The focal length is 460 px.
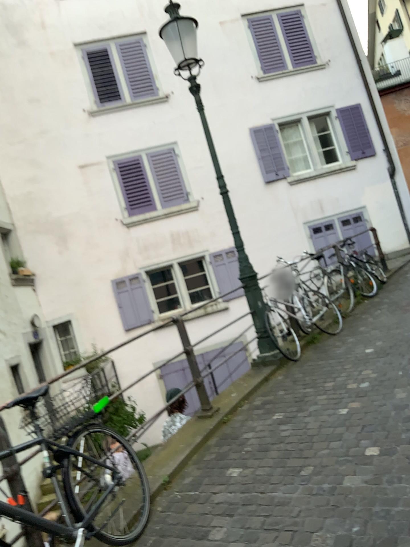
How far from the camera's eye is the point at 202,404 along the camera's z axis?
4.24 meters

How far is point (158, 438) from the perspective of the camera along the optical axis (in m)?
3.92

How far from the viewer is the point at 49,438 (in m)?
2.48

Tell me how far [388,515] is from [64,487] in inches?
63.9

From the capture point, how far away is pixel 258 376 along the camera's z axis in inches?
195

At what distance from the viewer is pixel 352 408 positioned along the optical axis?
3.46 meters

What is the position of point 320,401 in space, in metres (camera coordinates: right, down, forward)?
(0.94, 1.07, 3.77)

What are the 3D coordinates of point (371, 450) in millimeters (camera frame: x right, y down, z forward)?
(1011, 1091, 2795)

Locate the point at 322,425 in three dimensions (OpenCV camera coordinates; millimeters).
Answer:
(846, 1110, 3320)

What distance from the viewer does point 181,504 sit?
112 inches

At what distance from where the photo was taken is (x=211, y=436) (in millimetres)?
3721

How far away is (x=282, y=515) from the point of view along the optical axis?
2.44 meters

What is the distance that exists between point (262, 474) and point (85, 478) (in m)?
1.09

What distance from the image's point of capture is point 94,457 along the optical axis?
2.69 metres
